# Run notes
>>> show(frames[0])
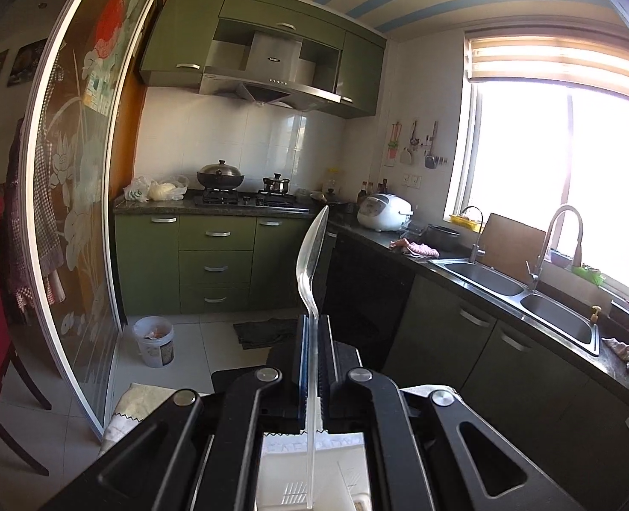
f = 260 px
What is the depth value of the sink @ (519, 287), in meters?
0.93
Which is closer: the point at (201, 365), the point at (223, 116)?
point at (201, 365)
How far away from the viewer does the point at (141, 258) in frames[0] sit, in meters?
1.30
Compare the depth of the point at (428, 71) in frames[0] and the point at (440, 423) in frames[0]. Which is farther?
point at (428, 71) in frames[0]
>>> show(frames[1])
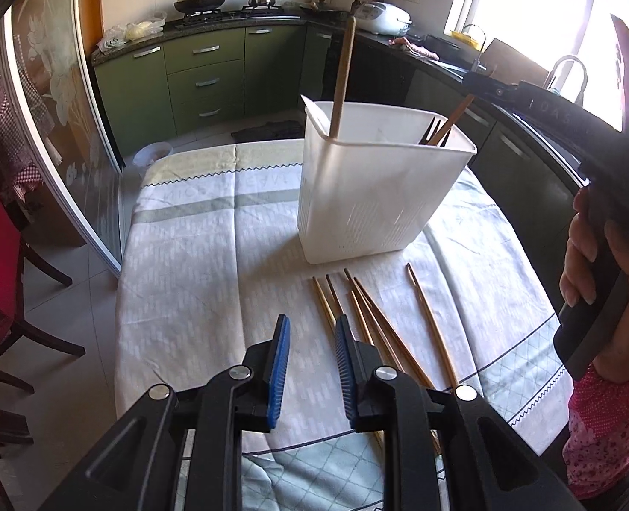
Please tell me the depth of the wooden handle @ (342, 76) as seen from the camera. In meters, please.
0.13
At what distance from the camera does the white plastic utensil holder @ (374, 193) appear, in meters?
0.20
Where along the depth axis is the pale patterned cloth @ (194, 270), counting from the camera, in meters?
0.26
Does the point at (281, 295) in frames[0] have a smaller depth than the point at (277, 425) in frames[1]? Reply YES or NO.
NO
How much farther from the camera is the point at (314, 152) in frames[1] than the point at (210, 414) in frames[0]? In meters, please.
0.11
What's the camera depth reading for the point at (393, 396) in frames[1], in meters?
0.07
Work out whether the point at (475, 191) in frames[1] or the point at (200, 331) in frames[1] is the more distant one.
point at (475, 191) in frames[1]
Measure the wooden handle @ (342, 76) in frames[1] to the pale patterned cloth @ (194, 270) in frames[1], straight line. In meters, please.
0.23
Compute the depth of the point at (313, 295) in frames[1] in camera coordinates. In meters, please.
0.27
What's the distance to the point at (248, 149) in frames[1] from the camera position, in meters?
0.39
